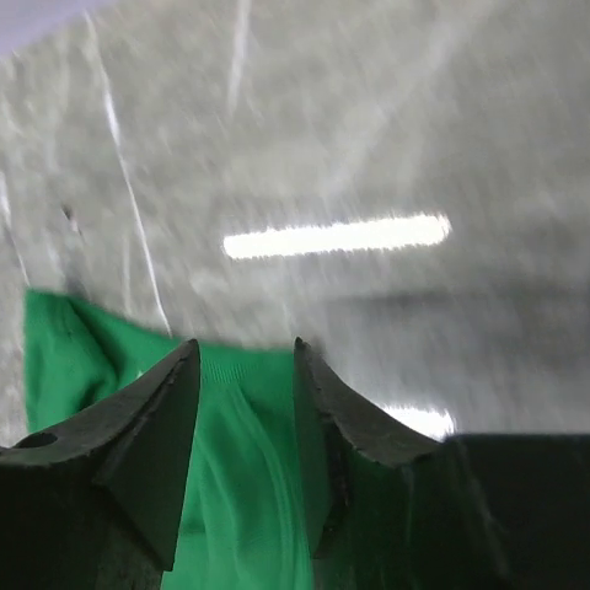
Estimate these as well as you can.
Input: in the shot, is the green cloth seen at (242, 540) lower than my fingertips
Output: yes
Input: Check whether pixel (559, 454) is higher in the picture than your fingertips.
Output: no
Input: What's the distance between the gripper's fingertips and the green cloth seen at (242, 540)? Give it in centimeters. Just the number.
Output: 9.3
